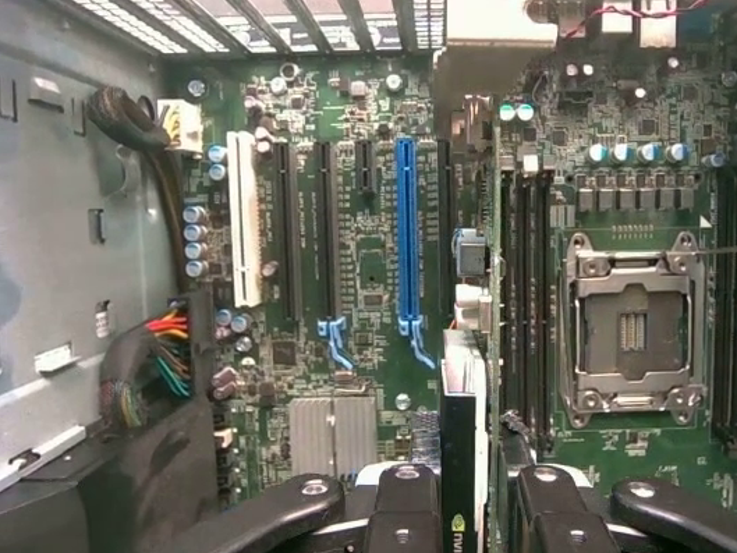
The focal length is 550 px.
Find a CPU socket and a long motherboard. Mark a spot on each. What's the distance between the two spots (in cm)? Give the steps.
CPU socket: pixel (631, 323), depth ≈ 28.5 cm
Long motherboard: pixel (638, 162), depth ≈ 27.9 cm
Difference in the image plane ≈ 8.3 cm
Depth difference = 28.5 − 27.9 = 0.6 cm
Distance = √(difference in the image plane² + depth difference²) = √(8.3² + 0.6²) = 8.3 cm
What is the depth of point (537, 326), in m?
0.284
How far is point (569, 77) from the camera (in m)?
0.274
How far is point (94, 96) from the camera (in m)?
0.217
